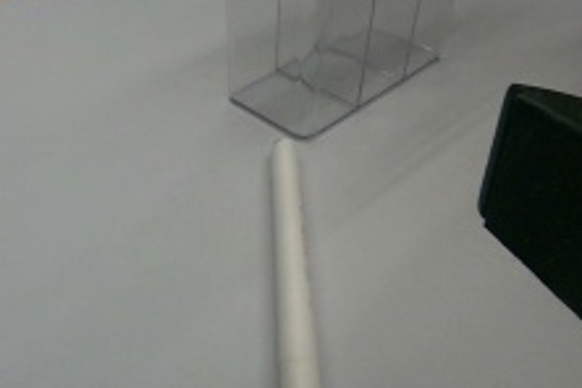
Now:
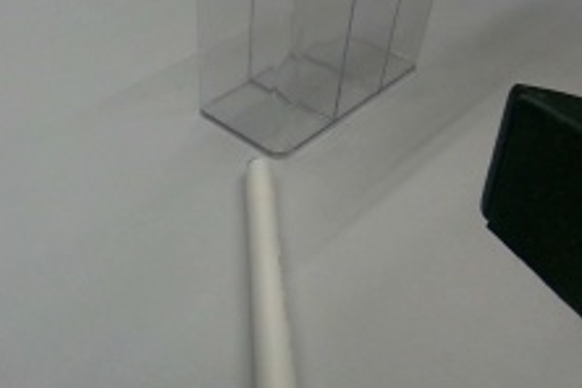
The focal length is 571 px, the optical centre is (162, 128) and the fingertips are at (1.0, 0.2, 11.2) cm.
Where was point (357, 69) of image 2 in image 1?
[381, 59]
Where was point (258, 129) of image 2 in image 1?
[283, 115]
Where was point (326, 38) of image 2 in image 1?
[350, 31]
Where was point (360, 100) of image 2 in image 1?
[383, 88]
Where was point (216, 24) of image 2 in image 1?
[244, 17]
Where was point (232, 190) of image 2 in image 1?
[257, 172]
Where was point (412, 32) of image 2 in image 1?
[434, 25]
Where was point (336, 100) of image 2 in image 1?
[360, 88]
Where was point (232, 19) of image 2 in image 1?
[259, 11]
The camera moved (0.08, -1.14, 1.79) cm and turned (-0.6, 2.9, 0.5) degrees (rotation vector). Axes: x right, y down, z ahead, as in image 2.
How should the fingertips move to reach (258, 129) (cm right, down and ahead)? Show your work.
In image 1: (283, 115)
Lens distortion: small
With the camera's turn undone = (283, 115) rotated by (0.6, -2.9, -0.5) degrees = (253, 108)
Shift in y = 108 - 129 = -21 px
Pixels from centre = 108 - 128 = -20 px
Depth = (focal length · move down - pixels from centre · move ahead) / shift = (571 · (-1.14) - (-20) · 1.79) / (-21) = (-650.94 - (-35.8)) / (-21) = -615.14 / (-21) = 29.3 cm
Right of the camera = (x - centre x) · depth / focal length = (258 - 162) · 29.3 / 571 = 4.9 cm
Down from the camera = (y - centre y) · depth / focal length = (129 - 128) · 29.3 / 571 = 0.1 cm
From the fingertips = (right, down, depth) - fingertips = (4.9, 0.1, 29.3) - (1.0, 0.2, 11.2) = (3.9, -0.1, 18.1) cm
Is that point where the fingertips would close? no
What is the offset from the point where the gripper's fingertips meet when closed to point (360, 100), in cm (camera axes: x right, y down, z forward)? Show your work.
In image 1: (383, 88)
Lens distortion: small, but there's too little parallax to triangulate reliably
Estimated depth ≈ 31.0 cm
Right of the camera = (x - centre x) · depth / focal length = (360 - 162) · 31.0 / 571 = 10.7 cm
Down from the camera = (y - centre y) · depth / focal length = (100 - 128) · 31.0 / 571 = -1.5 cm
From the fingertips = (right, down, depth) - fingertips = (10.7, -1.5, 31.0) - (1.0, 0.2, 11.2) = (9.7, -1.7, 19.8) cm
Is that point where the fingertips would close? no
